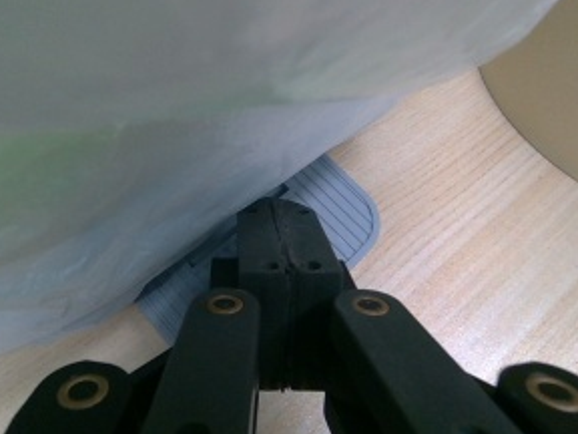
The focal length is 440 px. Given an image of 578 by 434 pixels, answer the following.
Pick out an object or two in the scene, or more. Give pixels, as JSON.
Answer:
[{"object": "bin pedal", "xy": [344, 205]}]

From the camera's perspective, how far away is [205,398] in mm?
51

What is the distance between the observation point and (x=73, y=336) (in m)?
0.095

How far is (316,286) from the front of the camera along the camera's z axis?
79 mm

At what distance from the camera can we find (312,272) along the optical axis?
79 millimetres

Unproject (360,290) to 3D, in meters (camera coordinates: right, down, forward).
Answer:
(0.012, 0.013, 0.078)

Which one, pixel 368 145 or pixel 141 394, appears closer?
pixel 141 394

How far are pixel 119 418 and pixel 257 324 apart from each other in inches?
0.93

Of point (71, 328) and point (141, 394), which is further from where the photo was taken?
point (71, 328)

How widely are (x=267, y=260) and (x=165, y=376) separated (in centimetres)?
3.3

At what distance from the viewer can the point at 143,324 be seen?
98 millimetres

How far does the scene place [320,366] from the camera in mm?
83

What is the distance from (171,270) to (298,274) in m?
0.043

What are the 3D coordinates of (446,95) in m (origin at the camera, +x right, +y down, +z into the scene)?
(0.058, -0.046, 0.171)

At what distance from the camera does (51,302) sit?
9.1 cm

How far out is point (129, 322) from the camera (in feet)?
0.322

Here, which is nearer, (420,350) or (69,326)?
(420,350)
